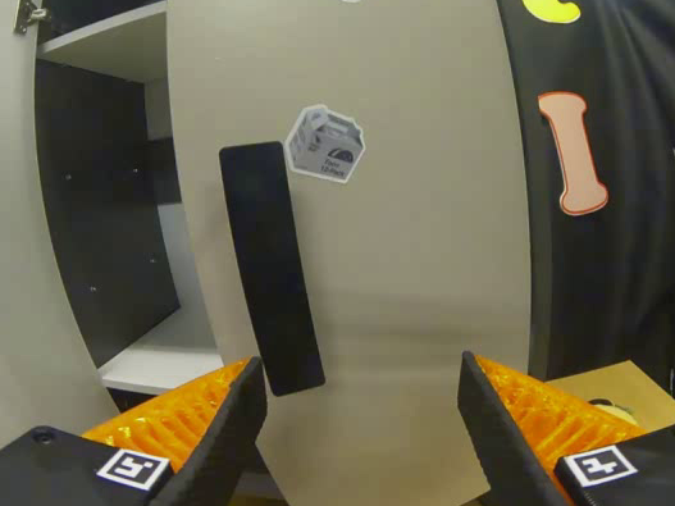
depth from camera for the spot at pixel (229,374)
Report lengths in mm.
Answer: 140 millimetres.
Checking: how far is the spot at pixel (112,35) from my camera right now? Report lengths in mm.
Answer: 335 millimetres.
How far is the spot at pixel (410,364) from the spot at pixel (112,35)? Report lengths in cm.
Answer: 47.6 centimetres.
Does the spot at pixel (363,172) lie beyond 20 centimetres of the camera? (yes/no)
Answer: Yes.
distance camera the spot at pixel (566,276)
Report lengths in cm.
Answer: 79.3 centimetres.
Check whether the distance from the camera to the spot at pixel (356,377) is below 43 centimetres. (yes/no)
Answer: Yes.
